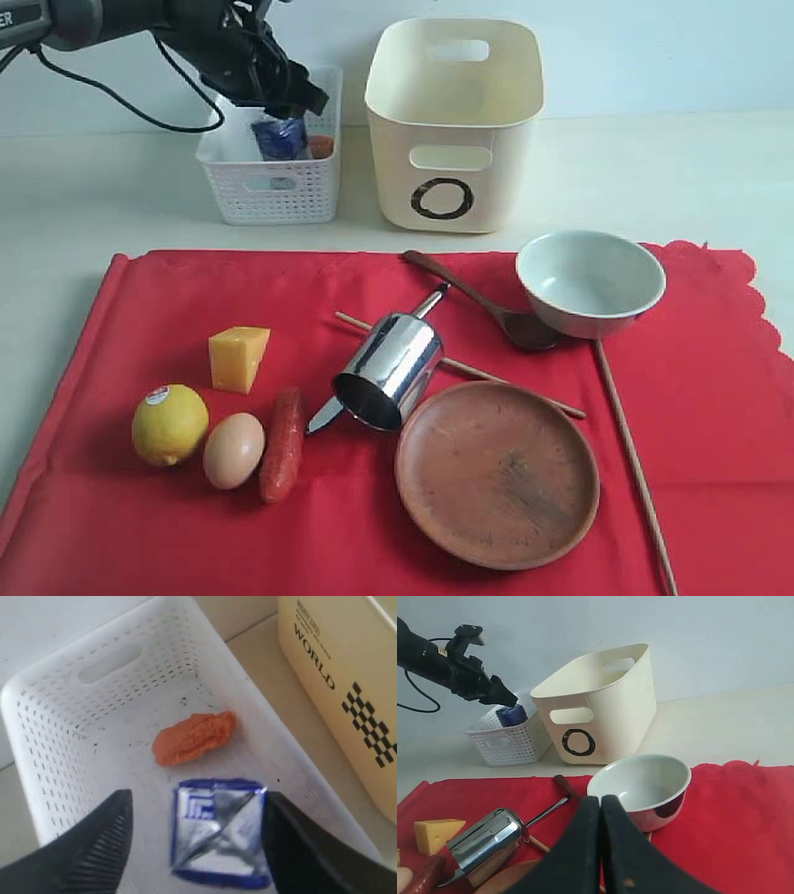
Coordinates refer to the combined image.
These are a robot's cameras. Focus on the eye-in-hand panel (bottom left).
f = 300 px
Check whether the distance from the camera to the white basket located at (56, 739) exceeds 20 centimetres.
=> Yes
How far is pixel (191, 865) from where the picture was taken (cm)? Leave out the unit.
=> 13.7
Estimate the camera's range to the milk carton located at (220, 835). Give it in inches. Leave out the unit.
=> 5.4
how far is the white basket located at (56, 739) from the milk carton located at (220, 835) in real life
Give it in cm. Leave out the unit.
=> 16.2
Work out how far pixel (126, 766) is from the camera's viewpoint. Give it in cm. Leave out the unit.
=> 26.4
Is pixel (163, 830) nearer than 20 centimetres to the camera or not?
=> No
